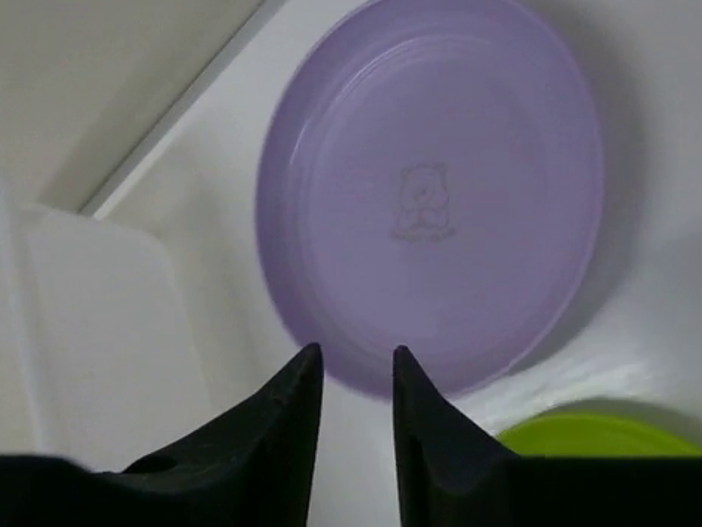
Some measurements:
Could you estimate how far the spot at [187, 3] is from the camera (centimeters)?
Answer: Approx. 38.5 cm
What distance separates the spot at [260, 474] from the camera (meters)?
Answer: Approx. 0.081 m
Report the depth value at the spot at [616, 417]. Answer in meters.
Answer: Approx. 0.220 m
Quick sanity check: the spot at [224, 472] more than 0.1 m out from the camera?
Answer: No
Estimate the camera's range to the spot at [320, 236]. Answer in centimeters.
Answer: Approx. 34.1 cm
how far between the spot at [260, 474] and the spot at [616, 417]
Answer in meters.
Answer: Approx. 0.184 m
